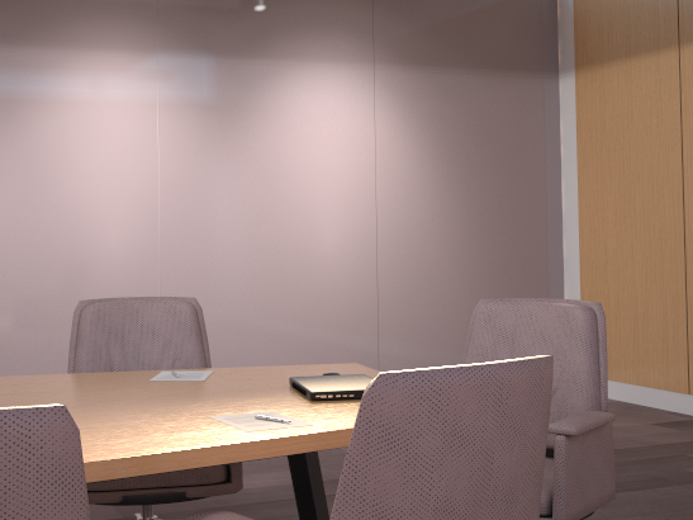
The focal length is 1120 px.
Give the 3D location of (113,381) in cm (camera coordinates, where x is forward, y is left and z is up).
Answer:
(341, 71, -37)

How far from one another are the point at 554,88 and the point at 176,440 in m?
6.50

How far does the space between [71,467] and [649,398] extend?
6509mm

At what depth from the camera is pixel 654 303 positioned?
7.59m

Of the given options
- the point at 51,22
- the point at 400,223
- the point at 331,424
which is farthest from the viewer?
the point at 400,223

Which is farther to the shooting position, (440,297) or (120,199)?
(440,297)

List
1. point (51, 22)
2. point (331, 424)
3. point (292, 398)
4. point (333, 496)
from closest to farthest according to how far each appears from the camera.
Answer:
1. point (331, 424)
2. point (292, 398)
3. point (333, 496)
4. point (51, 22)

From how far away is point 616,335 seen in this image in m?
7.96

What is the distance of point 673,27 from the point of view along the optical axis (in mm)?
7321

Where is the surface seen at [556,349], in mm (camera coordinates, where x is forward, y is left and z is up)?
(3823, -700, -295)

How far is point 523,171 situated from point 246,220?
2.21 metres

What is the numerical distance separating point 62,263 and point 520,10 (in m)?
3.83

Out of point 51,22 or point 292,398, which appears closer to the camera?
point 292,398

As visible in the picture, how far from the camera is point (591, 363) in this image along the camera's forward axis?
3738mm

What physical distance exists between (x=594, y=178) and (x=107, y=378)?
17.6 feet

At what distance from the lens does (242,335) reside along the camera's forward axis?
7378 mm

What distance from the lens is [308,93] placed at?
297 inches

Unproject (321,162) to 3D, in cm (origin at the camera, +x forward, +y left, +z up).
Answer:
(760, 17, 66)

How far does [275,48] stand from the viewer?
7438 millimetres

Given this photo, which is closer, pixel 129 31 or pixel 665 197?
pixel 129 31

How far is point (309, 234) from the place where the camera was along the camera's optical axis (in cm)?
757

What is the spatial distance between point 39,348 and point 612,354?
390cm

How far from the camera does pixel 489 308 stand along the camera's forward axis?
397 cm
